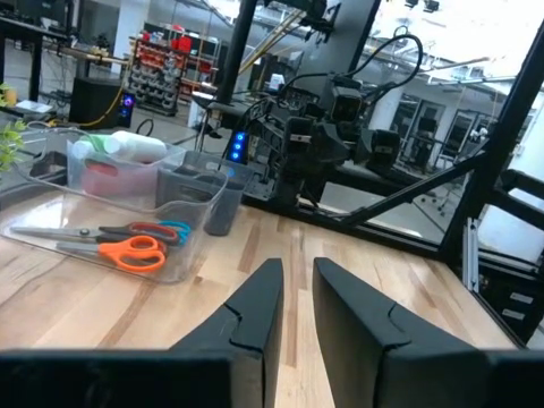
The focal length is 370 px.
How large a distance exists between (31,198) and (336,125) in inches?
18.58

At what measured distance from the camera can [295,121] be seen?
0.568 meters

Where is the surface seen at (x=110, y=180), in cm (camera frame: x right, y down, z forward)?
(-24.8, -3.6, 55.8)

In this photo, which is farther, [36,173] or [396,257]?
[396,257]

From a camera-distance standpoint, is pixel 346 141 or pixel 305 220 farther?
pixel 305 220

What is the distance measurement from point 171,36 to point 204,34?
0.387 m

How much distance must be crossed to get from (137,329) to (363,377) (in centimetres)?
31.6

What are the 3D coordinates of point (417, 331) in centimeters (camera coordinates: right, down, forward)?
(2.5, 2.2, 6.3)

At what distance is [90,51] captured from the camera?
391.5 centimetres

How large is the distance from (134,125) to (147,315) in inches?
173.69

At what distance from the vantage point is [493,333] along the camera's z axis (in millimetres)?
527

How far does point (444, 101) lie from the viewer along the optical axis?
3904 millimetres

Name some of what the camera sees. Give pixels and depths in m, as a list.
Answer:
- bottles [121,149]: 0.569 m

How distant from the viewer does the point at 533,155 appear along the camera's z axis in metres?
3.566

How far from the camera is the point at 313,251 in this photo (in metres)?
0.630

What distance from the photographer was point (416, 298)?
1.852 ft

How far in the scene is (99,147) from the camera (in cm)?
56.1

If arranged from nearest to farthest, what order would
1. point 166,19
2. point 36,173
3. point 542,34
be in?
point 36,173
point 542,34
point 166,19
